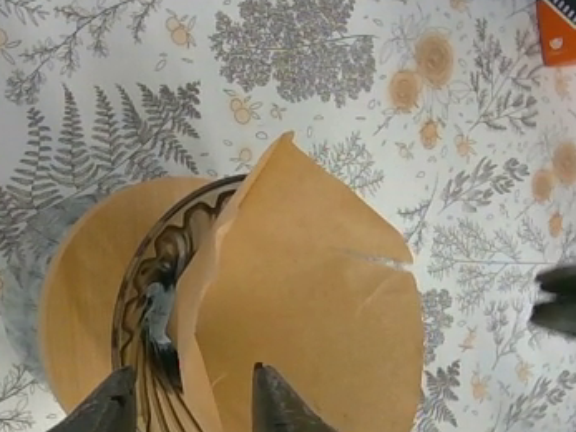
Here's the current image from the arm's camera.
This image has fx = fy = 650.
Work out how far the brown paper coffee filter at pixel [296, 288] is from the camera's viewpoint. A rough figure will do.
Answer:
Approximately 19 cm
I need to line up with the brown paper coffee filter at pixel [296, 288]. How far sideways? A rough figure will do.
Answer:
3 cm right
